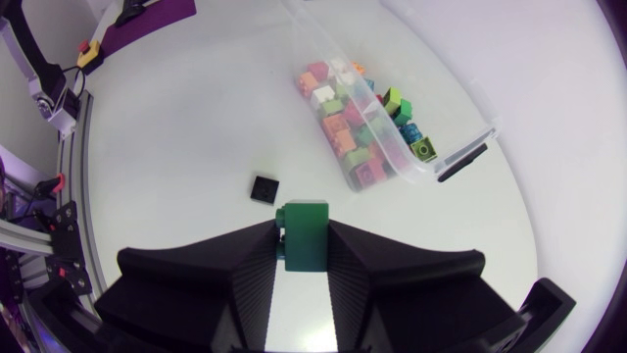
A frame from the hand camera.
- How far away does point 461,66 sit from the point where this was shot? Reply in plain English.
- The distance from the camera to point 461,66 is 21.7cm.
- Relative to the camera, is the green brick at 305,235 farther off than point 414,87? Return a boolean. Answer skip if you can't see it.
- False
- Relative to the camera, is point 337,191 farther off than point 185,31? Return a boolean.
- False
